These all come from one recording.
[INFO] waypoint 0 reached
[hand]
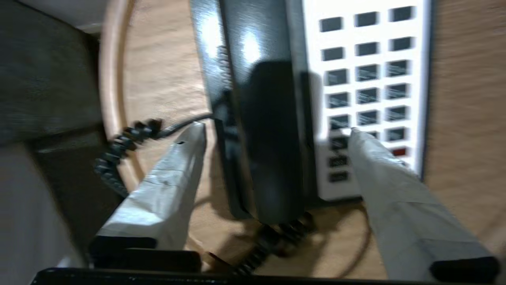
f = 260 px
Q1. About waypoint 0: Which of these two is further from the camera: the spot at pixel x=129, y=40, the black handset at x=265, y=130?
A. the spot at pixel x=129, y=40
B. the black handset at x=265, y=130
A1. A.

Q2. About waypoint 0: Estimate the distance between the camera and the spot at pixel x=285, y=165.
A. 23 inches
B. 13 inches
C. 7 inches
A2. C.

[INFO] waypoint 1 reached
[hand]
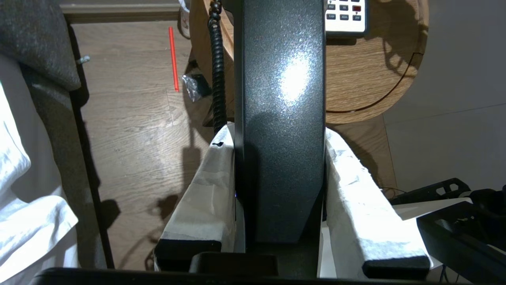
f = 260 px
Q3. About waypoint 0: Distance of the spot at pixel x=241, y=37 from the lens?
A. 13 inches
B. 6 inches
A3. B.

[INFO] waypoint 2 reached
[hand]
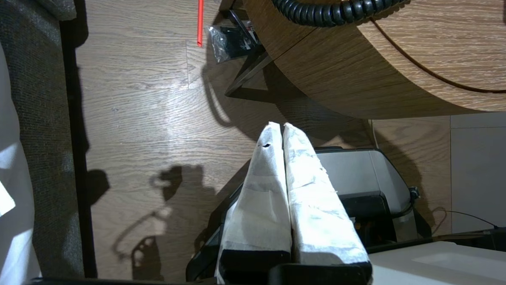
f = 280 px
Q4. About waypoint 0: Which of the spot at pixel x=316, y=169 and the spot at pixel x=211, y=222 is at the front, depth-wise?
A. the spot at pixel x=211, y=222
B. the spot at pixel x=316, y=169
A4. B.

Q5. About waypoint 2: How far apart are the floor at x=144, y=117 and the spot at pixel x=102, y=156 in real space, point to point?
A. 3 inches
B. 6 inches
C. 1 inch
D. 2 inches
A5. B.

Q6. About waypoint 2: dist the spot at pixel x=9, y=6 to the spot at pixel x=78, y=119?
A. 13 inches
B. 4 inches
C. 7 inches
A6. A.

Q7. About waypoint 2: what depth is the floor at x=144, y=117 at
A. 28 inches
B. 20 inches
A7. A.

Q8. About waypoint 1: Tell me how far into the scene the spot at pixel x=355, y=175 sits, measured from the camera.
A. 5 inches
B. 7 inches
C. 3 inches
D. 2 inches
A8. C.

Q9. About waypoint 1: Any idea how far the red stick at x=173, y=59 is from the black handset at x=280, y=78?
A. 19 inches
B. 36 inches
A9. B.

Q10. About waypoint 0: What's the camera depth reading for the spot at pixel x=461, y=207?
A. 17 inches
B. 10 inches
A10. B.

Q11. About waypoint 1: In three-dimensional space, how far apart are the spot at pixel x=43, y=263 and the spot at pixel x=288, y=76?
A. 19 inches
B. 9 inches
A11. A.

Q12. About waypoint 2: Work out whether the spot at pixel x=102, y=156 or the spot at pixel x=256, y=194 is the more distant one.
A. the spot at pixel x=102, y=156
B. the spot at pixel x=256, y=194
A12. A.

